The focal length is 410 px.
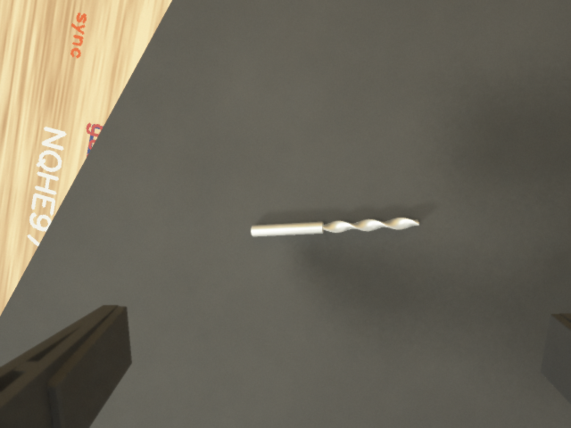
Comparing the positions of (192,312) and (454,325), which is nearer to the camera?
(454,325)

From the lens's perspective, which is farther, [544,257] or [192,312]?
[192,312]

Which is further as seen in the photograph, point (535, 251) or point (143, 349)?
point (143, 349)

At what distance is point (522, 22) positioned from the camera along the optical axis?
0.594 ft

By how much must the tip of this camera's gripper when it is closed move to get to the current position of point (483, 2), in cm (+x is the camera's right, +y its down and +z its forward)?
(7.6, -12.4, 8.2)

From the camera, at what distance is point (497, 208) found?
19.1 centimetres

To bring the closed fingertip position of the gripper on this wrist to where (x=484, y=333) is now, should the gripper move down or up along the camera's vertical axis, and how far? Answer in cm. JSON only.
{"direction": "down", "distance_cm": 2.7}

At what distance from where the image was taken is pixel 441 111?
19.1cm

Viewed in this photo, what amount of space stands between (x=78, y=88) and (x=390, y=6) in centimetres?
16.6

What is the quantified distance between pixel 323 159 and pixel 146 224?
101mm

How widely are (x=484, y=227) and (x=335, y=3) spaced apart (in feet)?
0.415

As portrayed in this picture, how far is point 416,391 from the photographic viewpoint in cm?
20.7

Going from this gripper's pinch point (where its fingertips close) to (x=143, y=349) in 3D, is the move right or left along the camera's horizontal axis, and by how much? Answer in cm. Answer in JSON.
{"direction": "left", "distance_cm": 9.2}

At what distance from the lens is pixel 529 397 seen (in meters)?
0.197

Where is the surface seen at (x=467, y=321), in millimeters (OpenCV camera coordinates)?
(88, 52, 199)

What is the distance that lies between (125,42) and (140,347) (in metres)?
0.166

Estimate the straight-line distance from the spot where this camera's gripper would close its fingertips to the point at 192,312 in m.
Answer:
0.140

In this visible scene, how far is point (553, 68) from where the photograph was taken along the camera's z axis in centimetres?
18.1

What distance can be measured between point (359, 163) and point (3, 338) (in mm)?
233

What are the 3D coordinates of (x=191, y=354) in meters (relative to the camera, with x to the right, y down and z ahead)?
(-0.052, 0.077, 0.227)

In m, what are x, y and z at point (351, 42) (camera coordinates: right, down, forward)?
(0.031, -0.081, 0.195)

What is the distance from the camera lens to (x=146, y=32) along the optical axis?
21.3 centimetres

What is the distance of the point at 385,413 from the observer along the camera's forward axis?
0.211 m

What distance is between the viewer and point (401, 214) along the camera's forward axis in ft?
0.653

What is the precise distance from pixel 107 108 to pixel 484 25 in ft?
0.622
